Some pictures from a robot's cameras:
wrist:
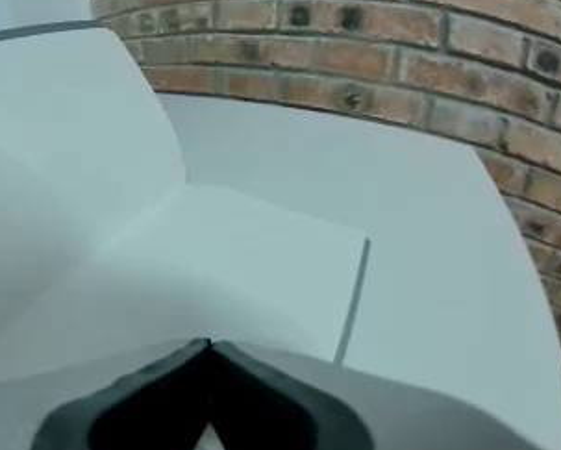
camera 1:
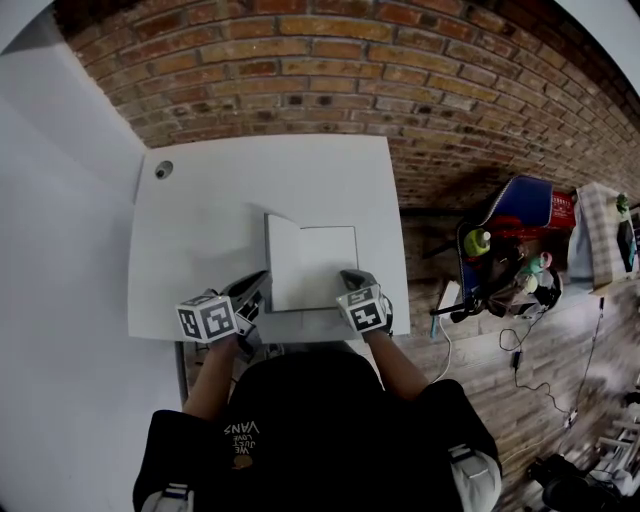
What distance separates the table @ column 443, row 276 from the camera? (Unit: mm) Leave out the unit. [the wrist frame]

179

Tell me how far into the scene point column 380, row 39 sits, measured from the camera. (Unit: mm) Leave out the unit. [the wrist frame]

370

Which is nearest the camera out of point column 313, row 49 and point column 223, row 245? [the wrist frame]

point column 223, row 245

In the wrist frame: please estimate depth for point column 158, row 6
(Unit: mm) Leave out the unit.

425

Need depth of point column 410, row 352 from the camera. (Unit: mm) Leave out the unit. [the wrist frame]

134

